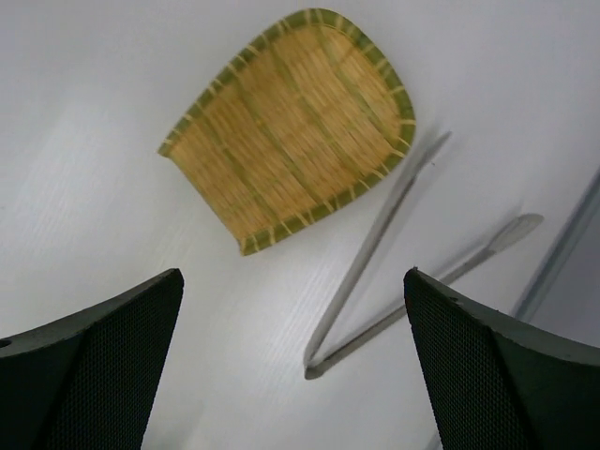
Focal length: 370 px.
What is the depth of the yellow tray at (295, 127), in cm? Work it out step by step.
True span ≈ 20.7 cm
Edges: (205, 200), (383, 56)
Span in pixels = √((383 - 205)² + (200 - 56)²) = 229 px
Distance from the camera = focal length × true span / span in pixels = 370 × 20.7 / 229 = 33.4 cm
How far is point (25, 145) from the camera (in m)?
0.355
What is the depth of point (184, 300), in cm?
36.9
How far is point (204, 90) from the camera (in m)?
0.325
